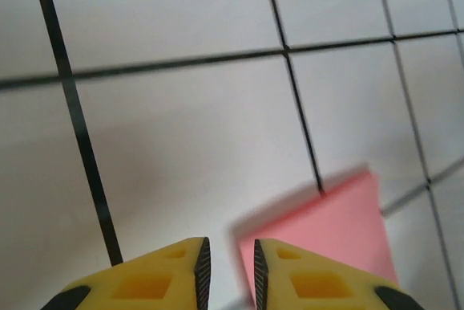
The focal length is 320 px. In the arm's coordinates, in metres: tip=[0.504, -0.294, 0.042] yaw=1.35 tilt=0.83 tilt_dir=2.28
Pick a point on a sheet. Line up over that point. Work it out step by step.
Sheet: at (325, 223)
Spot straight below the gripper: (188, 240)
Offset right in the picture: about 0.074 m
Offset up in the picture: about 0.003 m
Picture right, in the arm's axes = (cos(yaw), sin(yaw)) = (cos(1.35), sin(1.35)) = (0.219, 0.976)
Picture up, in the arm's axes = (-sin(yaw), cos(yaw)) = (-0.976, 0.219)
Move = offset right * picture right + offset up * picture up = 0.074 * (0.219, 0.976) + 0.003 * (-0.976, 0.219) = (0.013, 0.073) m
Goal = tip + move = (0.504, -0.294) + (0.013, 0.073) = (0.517, -0.221) m
Distance to move = sqrt(0.013^2 + 0.073^2) = 0.074 m
Lined up before the move (within 0.02 m)? 0.074 >= 0.02, so no
